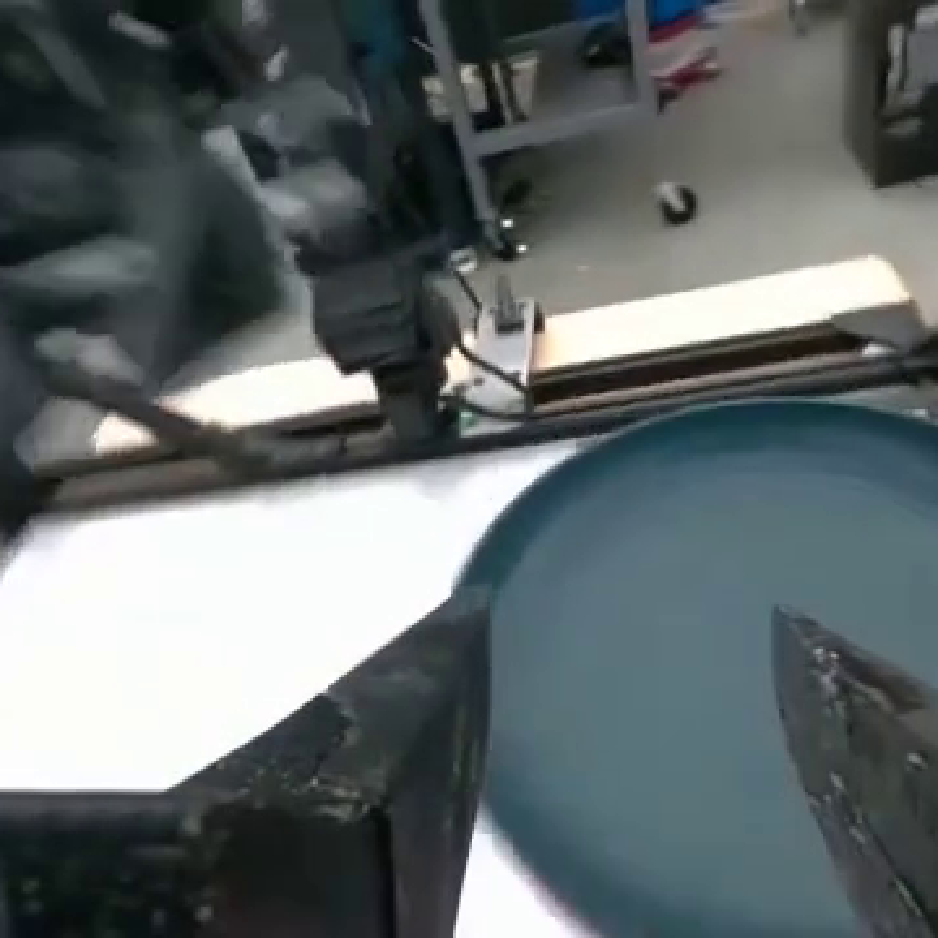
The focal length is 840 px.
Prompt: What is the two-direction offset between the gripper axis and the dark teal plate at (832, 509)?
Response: right: 93 mm, then down: 61 mm

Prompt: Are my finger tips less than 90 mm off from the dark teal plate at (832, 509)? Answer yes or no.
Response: no

